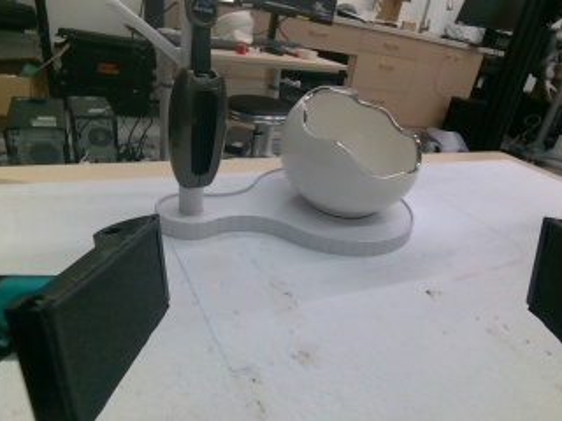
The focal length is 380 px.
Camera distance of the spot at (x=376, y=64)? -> around 114.8 inches
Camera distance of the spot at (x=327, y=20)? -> around 71.7 inches
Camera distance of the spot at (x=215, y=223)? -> around 12.7 inches
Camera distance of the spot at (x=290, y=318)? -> around 9.9 inches
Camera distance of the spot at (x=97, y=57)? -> around 93.1 inches
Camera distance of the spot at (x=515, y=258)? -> around 15.0 inches
